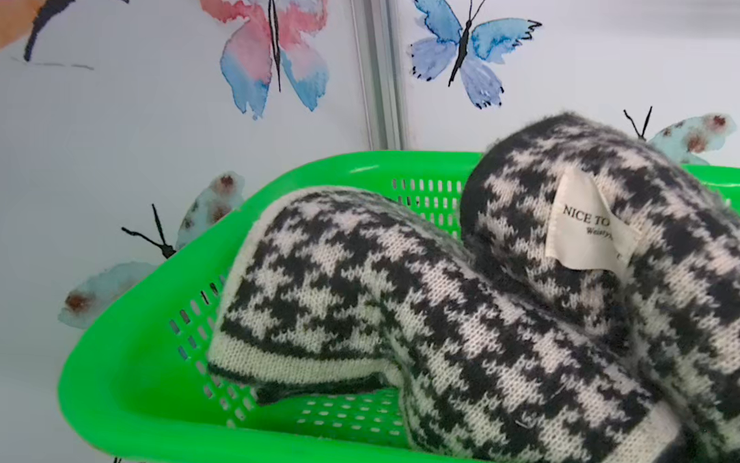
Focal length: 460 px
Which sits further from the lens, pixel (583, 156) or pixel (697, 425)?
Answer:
pixel (583, 156)
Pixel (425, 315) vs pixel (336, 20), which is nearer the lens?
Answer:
pixel (425, 315)
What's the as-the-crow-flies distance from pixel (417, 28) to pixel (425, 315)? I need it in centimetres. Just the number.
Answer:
37.5
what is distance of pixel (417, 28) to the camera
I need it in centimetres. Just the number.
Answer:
49.0
